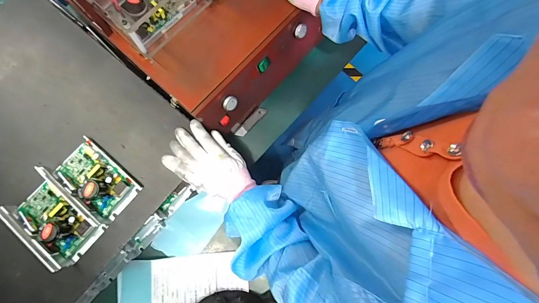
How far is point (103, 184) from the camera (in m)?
0.402
